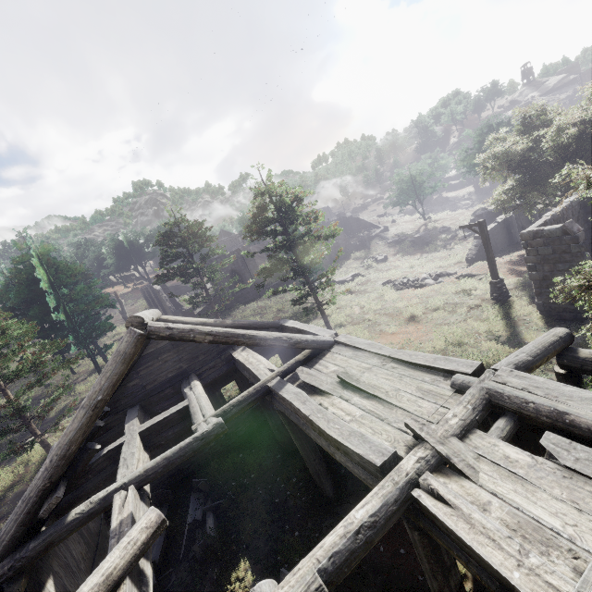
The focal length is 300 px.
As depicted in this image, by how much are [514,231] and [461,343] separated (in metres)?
23.7

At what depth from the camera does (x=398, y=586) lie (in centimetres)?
704

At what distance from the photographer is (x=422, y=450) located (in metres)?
4.32

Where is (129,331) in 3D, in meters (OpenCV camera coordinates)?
(-3.75, 0.80, 6.66)

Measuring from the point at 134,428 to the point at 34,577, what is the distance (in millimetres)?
3327

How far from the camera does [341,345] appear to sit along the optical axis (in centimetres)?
881

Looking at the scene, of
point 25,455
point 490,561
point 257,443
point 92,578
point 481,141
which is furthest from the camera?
point 481,141

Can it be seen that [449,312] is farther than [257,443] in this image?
Yes

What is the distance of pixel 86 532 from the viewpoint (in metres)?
9.00

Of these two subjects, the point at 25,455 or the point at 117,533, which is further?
the point at 25,455

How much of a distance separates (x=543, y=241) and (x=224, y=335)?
14.4 meters

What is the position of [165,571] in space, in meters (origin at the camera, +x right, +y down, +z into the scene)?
(-3.90, 8.20, 8.82)

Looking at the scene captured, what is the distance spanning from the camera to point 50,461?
5.99 meters

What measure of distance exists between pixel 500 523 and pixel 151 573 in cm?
545

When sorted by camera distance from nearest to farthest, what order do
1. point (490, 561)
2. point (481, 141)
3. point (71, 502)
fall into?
point (490, 561), point (71, 502), point (481, 141)

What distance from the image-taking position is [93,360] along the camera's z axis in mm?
22750

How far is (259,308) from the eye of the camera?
30984mm

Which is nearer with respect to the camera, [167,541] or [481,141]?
[167,541]

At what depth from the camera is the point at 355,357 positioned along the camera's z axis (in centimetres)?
788

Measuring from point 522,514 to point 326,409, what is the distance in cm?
354

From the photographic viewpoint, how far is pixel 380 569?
7562 mm

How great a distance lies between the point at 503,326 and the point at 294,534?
509 inches

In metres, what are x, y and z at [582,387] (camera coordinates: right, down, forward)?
(6.09, 1.94, 6.29)
